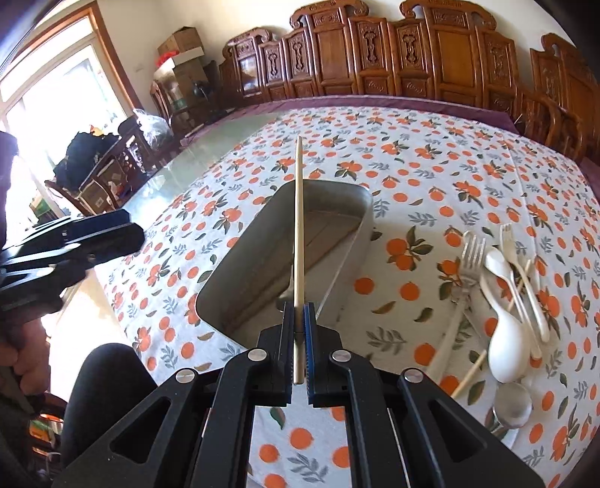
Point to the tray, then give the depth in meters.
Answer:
(239, 270), 0.257 meters

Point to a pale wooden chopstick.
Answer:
[298,225]

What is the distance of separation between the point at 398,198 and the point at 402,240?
0.077 m

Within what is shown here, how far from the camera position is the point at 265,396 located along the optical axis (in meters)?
0.065

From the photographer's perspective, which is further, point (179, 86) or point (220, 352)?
point (179, 86)

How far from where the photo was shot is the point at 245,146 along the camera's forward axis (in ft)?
1.902

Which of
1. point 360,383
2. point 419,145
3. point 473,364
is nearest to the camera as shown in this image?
point 360,383

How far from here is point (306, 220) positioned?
12.39 inches

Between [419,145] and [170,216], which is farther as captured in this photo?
[170,216]

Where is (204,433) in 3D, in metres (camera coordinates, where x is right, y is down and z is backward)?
(-0.024, 0.047, -0.043)

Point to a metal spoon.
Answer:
[512,405]

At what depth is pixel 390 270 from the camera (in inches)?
9.23

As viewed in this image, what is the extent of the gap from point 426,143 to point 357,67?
3.306 feet

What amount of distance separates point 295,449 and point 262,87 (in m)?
1.868

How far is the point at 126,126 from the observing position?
84.2 cm

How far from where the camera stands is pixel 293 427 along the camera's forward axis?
161 millimetres

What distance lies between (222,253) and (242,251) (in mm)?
82

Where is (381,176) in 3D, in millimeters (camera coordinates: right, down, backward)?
(133, -122, -338)

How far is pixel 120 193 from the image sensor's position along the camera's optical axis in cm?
106.4

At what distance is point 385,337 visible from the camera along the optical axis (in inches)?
7.57
